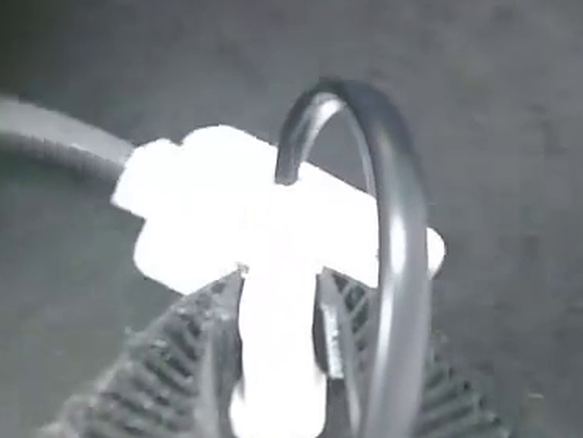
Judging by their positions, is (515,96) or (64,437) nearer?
(64,437)

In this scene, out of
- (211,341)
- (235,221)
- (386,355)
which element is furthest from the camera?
(235,221)

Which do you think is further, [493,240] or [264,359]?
[493,240]

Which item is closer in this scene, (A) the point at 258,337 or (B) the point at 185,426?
(B) the point at 185,426

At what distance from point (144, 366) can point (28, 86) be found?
0.207ft

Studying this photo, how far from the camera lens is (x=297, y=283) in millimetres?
121

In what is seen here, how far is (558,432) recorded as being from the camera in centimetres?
15.6

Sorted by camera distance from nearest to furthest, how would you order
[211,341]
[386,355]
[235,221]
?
[386,355] → [211,341] → [235,221]

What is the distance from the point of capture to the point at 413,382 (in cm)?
8.0

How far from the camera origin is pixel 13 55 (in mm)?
132

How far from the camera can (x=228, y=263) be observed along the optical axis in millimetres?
134

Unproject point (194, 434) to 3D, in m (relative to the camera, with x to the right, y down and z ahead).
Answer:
(-0.011, 0.025, 0.086)

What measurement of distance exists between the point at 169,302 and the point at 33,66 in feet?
0.17

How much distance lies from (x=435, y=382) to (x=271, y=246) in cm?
4.0

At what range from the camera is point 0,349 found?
0.14 metres

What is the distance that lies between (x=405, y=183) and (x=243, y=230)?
59mm

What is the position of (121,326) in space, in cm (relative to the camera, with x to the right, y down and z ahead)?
(-3.3, 2.1, 14.2)

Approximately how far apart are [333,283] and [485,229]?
0.04m

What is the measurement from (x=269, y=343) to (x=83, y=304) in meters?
0.04

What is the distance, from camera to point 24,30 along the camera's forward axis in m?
0.13

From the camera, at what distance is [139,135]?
13.7 cm

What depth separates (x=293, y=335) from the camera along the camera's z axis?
0.12m

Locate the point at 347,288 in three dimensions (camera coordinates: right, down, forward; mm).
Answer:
(10, 12, 121)
